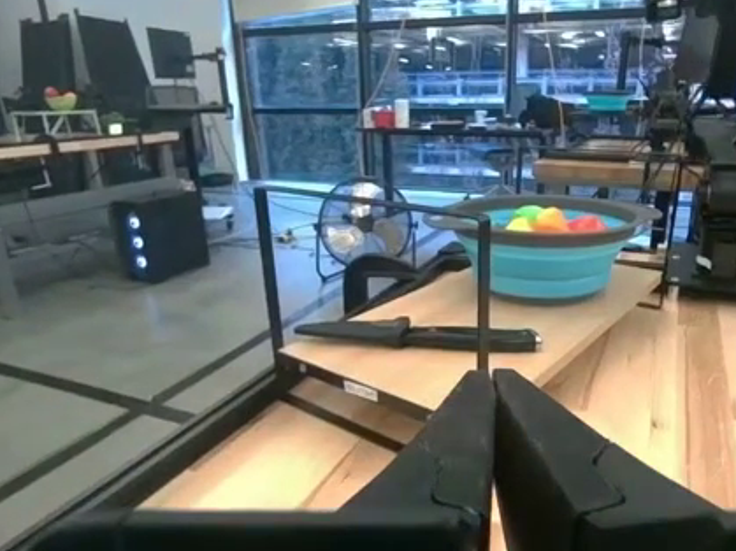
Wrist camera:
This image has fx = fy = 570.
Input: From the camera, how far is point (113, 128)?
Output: 145.9 in.
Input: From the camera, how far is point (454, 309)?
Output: 21.5 in.
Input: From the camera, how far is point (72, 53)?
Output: 150.1 in.
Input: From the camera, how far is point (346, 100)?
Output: 201.5 in.
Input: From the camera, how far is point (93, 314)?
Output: 128.7 in.
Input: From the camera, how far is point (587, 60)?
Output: 160.8 in.
